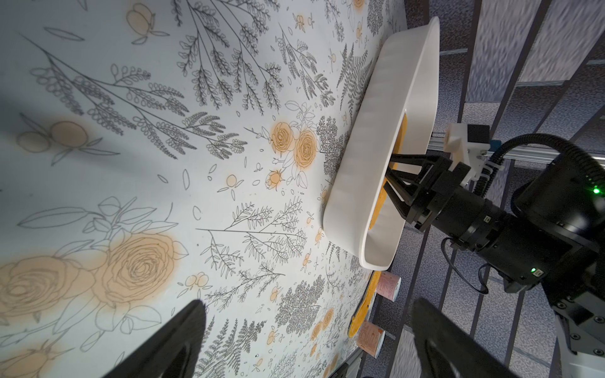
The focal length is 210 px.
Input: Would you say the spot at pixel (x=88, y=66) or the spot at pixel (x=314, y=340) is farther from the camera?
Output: the spot at pixel (x=314, y=340)
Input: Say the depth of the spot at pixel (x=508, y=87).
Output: 51.8 centimetres
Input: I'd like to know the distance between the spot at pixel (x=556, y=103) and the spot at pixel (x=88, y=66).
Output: 82.9 centimetres
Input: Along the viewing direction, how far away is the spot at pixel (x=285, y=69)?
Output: 19.1 centimetres
